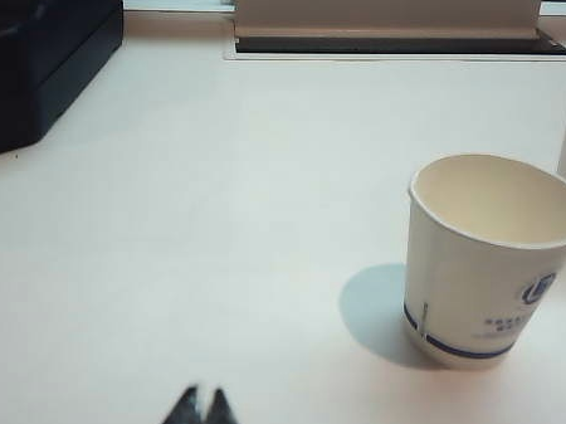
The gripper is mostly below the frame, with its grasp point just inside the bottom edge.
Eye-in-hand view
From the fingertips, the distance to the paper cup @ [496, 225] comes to 23.0 cm.
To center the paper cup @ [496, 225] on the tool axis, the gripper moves 12.6 cm to the right and 7.8 cm down.
